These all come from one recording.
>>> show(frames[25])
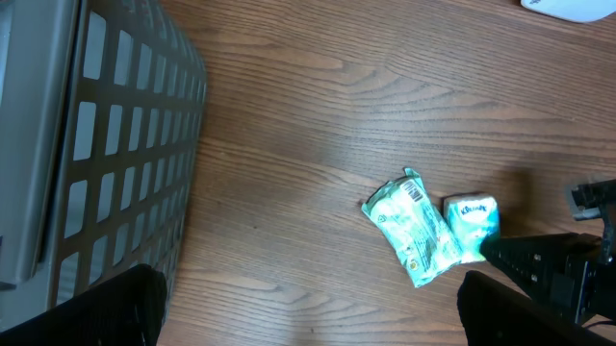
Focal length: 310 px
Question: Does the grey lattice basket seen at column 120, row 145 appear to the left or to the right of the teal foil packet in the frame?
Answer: left

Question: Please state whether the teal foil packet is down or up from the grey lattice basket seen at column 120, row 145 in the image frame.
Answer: down

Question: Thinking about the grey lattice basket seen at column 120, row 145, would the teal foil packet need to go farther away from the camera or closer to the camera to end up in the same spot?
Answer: closer

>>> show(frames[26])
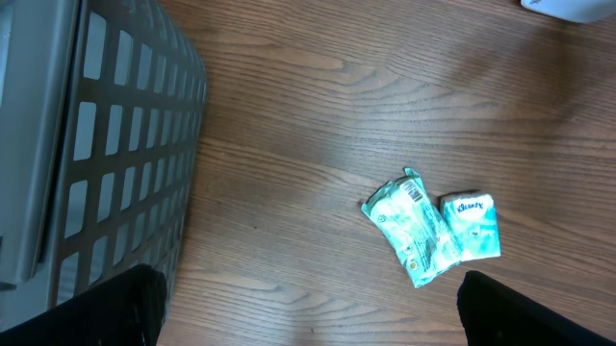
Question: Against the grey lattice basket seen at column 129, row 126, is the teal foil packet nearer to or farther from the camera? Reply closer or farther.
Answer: farther

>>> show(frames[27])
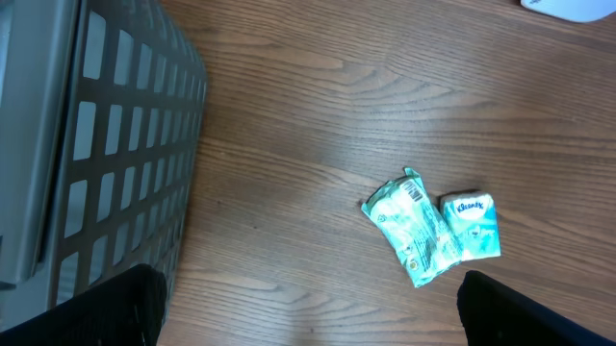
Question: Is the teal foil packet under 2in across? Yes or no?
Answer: no

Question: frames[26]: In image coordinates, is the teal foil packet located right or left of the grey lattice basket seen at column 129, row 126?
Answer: right

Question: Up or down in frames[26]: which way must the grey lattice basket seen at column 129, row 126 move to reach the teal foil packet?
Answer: down

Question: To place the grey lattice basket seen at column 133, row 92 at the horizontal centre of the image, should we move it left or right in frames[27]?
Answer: right

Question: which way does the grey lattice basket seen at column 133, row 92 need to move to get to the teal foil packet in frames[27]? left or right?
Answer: right

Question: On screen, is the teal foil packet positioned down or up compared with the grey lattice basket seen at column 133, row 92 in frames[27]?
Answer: down

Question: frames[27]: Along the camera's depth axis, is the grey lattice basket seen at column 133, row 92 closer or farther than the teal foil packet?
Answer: closer

